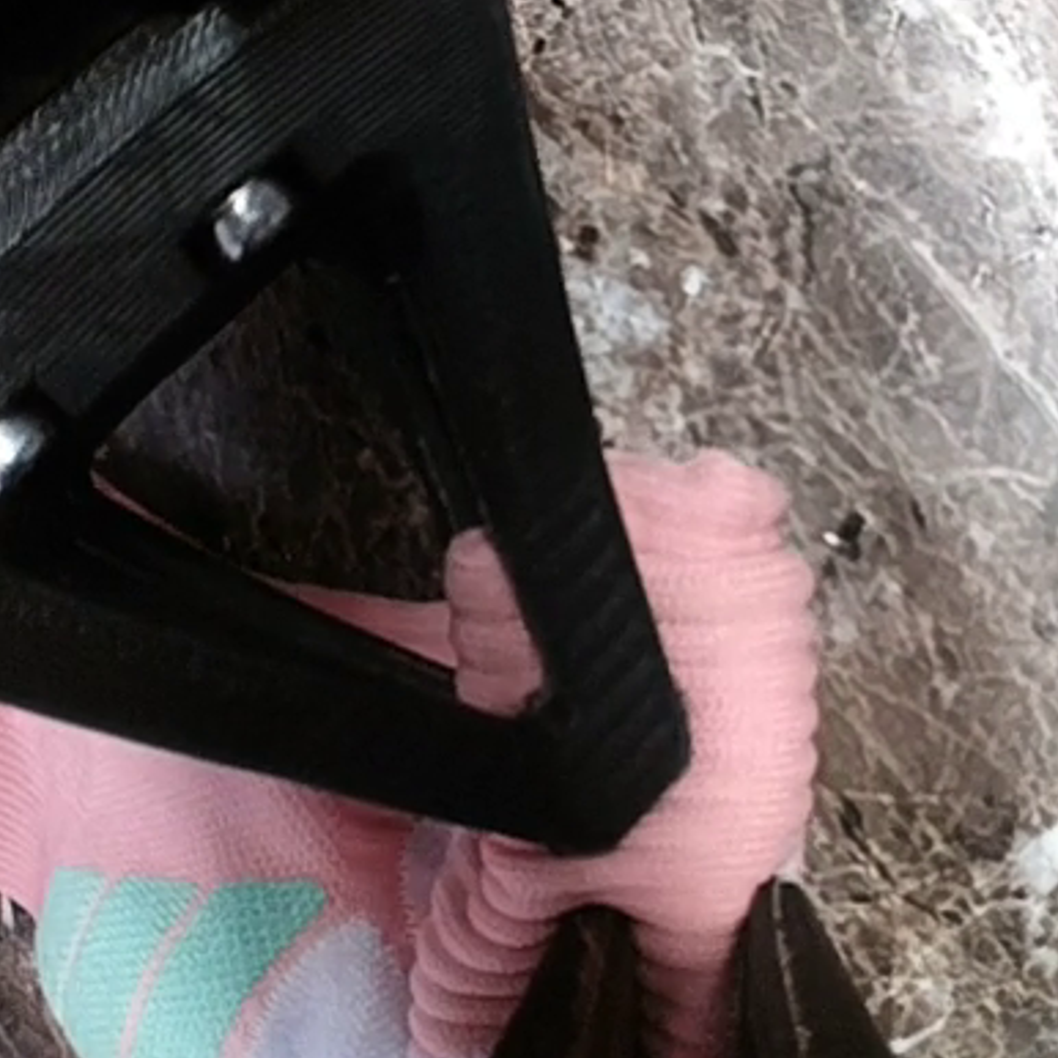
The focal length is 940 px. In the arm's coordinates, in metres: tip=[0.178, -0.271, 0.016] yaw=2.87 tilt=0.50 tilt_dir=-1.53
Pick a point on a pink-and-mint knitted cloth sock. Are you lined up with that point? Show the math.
Pink-and-mint knitted cloth sock: at (242, 927)
Where the gripper would land: (691, 924)
Gap right in the image ≈ -0.057 m
Gap up in the image ≈ -0.009 m
Image right, in the arm's axes = (cos(yaw), sin(yaw)) = (cos(2.87), sin(2.87)) = (-0.963, 0.268)
Image up, in the arm's axes = (-sin(yaw), cos(yaw)) = (-0.268, -0.963)
Move = gap right × image right + gap up × image up = -0.057 × (-0.963, 0.268) + (-0.009) × (-0.268, -0.963) = (0.057, -0.007) m
Target = tip + move = (0.178, -0.271) + (0.057, -0.007) = (0.235, -0.278) m
Distance to move = √(0.057² + (-0.007)²) = 0.057 m
Lined up (within 0.02 m)? 0.057 ≥ 0.02, so no
